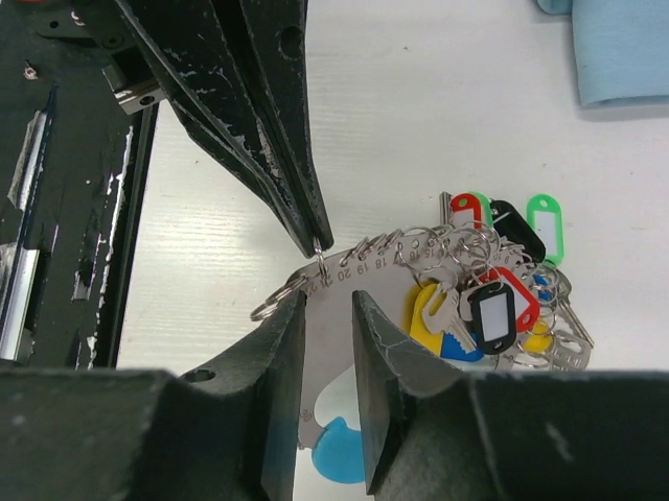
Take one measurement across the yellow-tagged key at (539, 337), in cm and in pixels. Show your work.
Physical size ≈ 1.8 cm
Opposite edges: (534, 352), (545, 323)
Apparent size = sqrt((545 - 534)^2 + (352 - 323)^2) = 31 px
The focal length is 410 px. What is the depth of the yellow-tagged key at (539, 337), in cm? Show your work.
Distance = focal length * physical size / apparent size = 410 * 1.8 / 31 = 23.8 cm
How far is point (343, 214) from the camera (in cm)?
26.5
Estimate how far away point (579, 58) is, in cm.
26.9
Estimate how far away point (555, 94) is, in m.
0.28
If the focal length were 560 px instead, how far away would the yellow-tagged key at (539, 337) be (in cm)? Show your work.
Distance = focal length * physical size / apparent size = 560 * 1.8 / 31 = 32.5 cm
